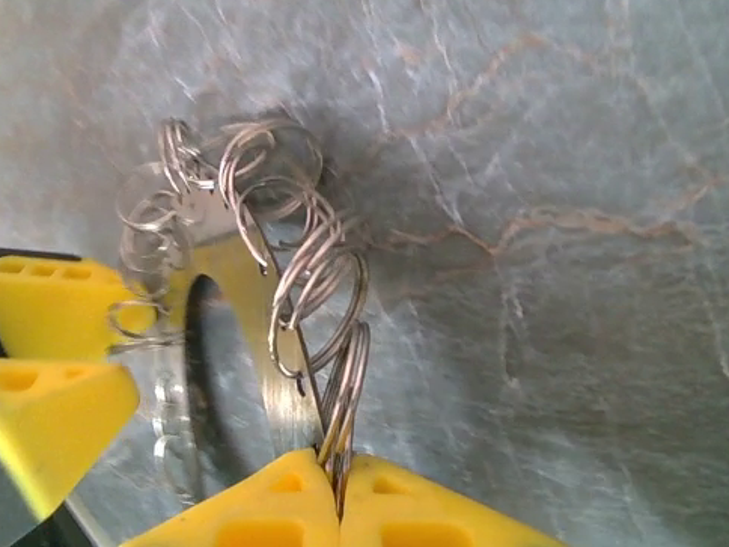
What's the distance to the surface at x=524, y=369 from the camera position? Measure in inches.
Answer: 4.0 inches
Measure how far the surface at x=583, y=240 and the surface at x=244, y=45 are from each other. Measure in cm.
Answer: 9.5 centimeters
